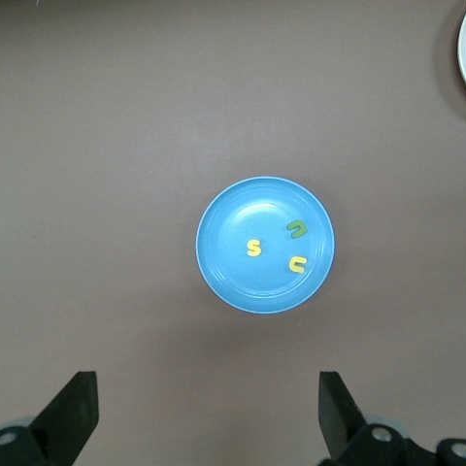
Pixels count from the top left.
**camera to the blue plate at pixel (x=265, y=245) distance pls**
Approximately 0.553 m.

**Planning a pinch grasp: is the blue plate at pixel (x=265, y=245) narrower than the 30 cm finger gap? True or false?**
True

